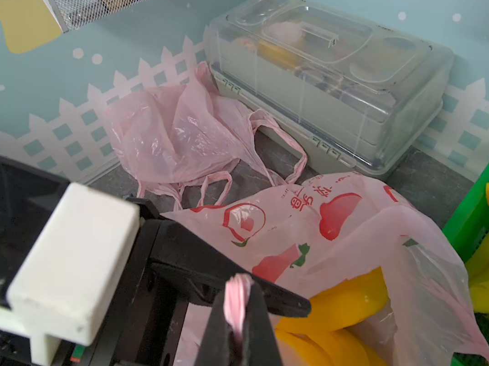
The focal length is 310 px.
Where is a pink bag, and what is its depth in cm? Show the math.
Location: (181, 131)
Opposite edges: (131, 173), (268, 113)
Apparent size = √((268 - 131)² + (173 - 113)²) = 150 px
Real size ≈ 28.4 cm
Depth = focal length × real size / apparent size = 310 × 28.4 / 150 = 58.7 cm
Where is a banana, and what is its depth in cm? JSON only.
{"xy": [485, 255], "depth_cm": 44.3}
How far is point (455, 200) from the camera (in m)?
0.55
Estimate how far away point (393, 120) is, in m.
0.42
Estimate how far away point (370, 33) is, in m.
0.52
